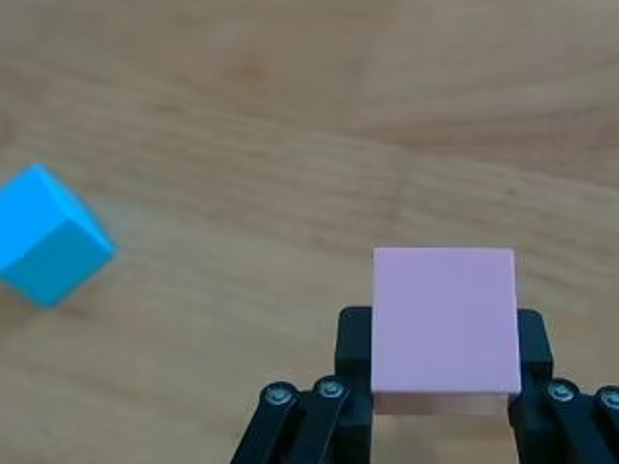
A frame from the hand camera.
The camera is two hundred twenty-nine millimetres above the tabletop.
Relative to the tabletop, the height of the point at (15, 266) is twenty-seven millimetres.
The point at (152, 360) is zero millimetres above the tabletop.
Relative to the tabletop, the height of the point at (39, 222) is thirty millimetres.
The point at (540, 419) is eighty-one millimetres above the tabletop.
